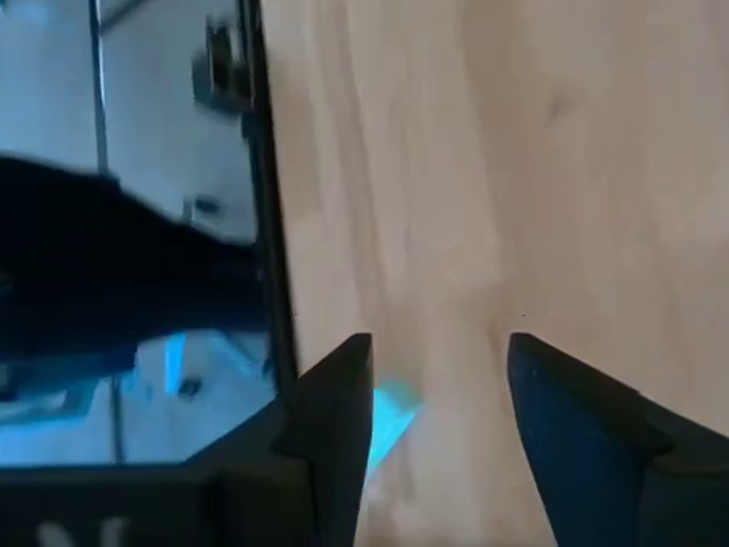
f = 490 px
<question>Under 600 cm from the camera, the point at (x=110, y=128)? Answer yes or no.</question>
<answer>yes</answer>
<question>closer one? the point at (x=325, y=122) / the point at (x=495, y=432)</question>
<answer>point at (x=495, y=432)</answer>
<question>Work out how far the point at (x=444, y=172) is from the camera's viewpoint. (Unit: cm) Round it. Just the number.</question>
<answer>36</answer>
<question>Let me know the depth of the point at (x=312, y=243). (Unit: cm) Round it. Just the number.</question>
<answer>44</answer>
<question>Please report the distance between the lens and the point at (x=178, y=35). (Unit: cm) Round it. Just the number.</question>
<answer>209</answer>
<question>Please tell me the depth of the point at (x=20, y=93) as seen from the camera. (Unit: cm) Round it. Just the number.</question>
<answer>294</answer>
